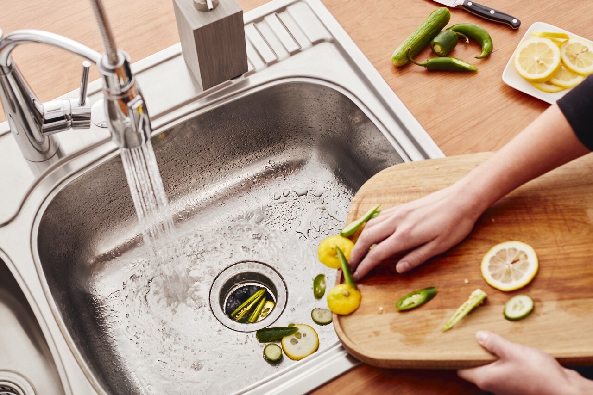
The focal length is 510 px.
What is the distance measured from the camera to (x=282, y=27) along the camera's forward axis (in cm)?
124

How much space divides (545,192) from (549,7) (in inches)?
22.1

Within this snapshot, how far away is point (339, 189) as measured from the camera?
4.19ft

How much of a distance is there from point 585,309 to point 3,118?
118 cm

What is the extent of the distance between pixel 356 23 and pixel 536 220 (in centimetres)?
64

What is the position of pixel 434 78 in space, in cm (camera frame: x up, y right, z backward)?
(27, 31, -116)

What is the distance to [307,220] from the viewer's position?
4.06 feet

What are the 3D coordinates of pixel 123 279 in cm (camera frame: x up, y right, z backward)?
(-19, -40, -116)

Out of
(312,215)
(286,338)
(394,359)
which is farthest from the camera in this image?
(312,215)

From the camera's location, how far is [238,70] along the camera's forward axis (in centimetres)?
116

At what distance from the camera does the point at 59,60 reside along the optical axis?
1.17 meters

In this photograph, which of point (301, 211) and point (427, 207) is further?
point (301, 211)

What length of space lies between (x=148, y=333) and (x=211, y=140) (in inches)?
18.0

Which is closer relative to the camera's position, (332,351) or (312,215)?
(332,351)

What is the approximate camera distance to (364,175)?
4.04ft

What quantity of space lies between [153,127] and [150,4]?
0.36 meters

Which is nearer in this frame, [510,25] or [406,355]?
[406,355]

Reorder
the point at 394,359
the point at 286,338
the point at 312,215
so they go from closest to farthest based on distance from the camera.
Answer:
the point at 394,359
the point at 286,338
the point at 312,215

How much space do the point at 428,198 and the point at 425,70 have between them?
15.2 inches

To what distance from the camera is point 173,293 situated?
1.14 metres

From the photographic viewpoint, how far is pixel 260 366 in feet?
3.44

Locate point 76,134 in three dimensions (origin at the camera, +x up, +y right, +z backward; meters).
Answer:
(0.14, -0.47, -1.09)

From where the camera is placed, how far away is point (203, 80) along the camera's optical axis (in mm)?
1132
